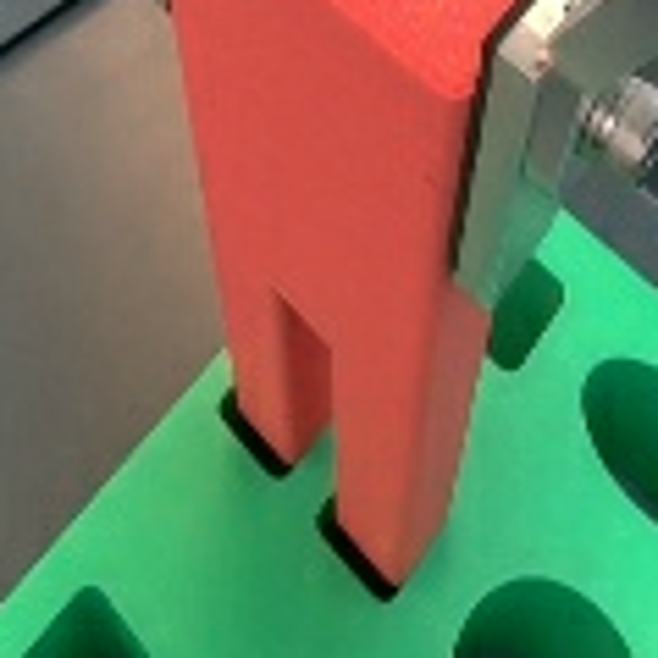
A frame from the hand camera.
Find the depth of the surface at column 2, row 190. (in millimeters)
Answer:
around 339 millimeters
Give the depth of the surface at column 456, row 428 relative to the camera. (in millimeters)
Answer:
around 188 millimeters
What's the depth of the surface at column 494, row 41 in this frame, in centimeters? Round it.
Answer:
around 10 centimeters
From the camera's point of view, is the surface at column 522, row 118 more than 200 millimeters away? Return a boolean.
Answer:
false
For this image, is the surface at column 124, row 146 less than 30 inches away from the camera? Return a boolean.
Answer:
true
